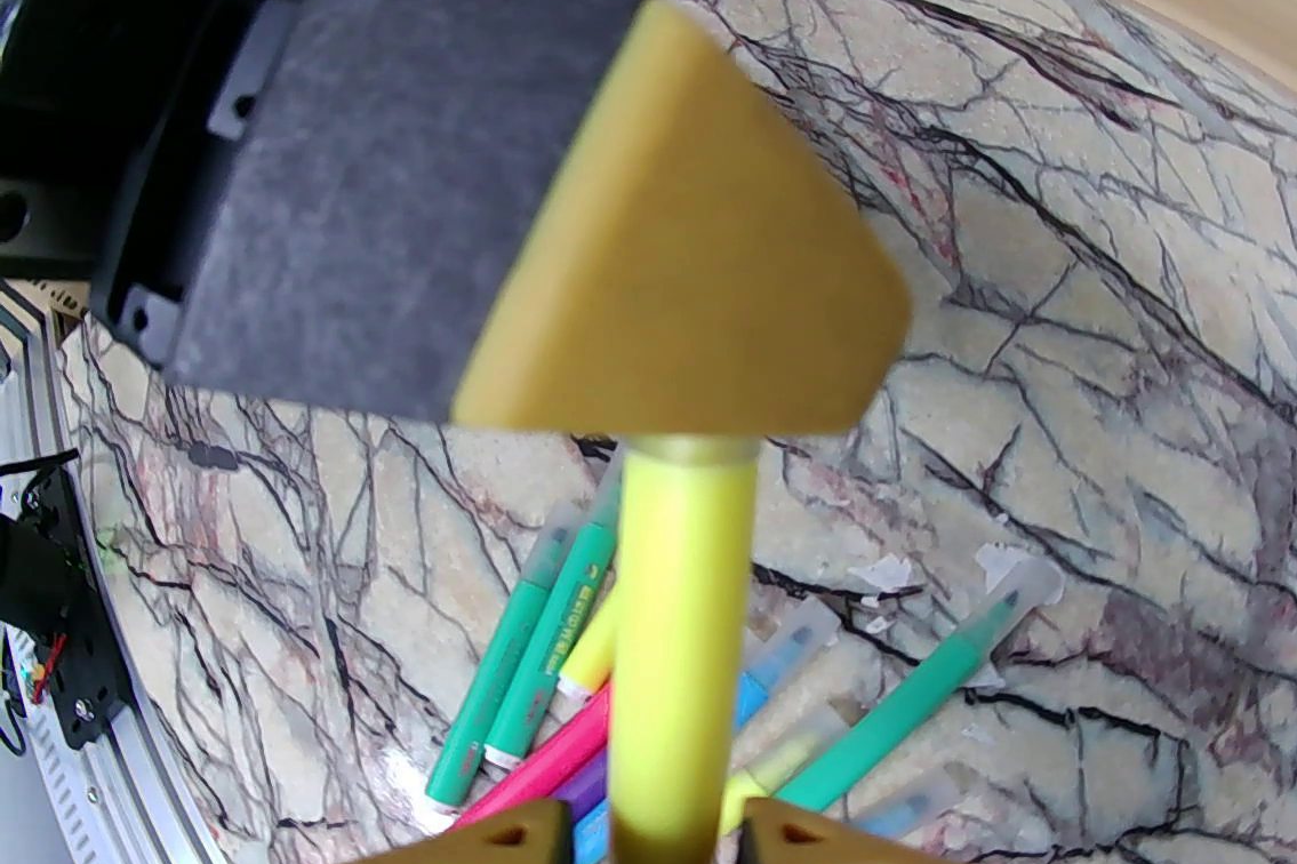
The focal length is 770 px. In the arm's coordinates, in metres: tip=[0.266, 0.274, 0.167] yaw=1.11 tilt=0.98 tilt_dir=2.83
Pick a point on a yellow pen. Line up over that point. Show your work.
Yellow pen: pixel (680, 623)
Where the gripper would land: (675, 772)
Gap right in the picture: about 0.005 m
Gap up in the picture: about 0.016 m
Picture right, in the arm's axes = (cos(yaw), sin(yaw)) = (cos(1.11), sin(1.11)) = (0.445, 0.896)
Picture up, in the arm's axes = (-sin(yaw), cos(yaw)) = (-0.896, 0.445)
Move = gap right * picture right + gap up * picture up = 0.005 * (0.445, 0.896) + 0.016 * (-0.896, 0.445) = (-0.012, 0.012) m
New position = tip + move = (0.266, 0.274) + (-0.012, 0.012) = (0.254, 0.286) m
Distance to move = sqrt((-0.012)^2 + 0.012^2) = 0.017 m
Lined up already (within 0.02 m)? 0.017 < 0.02, so yes
